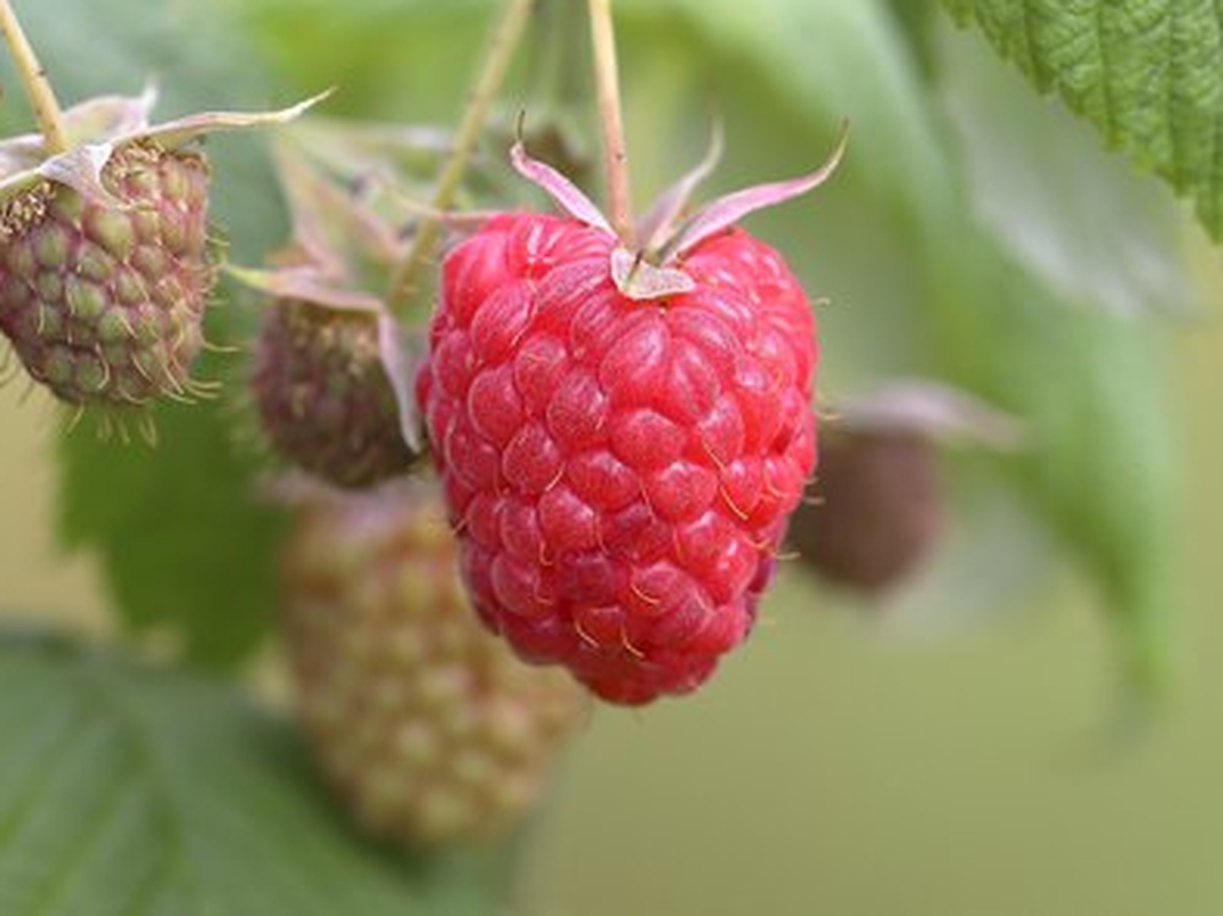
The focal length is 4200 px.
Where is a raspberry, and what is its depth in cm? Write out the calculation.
Pixel: (619, 445)
Edges: (569, 184), (644, 700)
Apparent span = √((644 − 569)² + (700 − 184)²) = 521 px
Real span ≈ 2.1 cm
Distance from the camera = focal length × real span / apparent span = 4200 × 2.1 / 521 = 16.9 cm
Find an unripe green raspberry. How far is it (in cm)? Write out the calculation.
Pixel: (411, 675)
Edges: (321, 498), (491, 833)
Apparent span = √((491 − 321)² + (833 − 498)²) = 376 px
Real span ≈ 2.1 cm
Distance from the camera = focal length × real span / apparent span = 4200 × 2.1 / 376 = 23.5 cm
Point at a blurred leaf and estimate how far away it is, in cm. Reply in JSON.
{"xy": [938, 231], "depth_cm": 25.6}
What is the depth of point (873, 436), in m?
0.238
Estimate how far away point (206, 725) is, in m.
0.239
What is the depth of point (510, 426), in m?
0.171
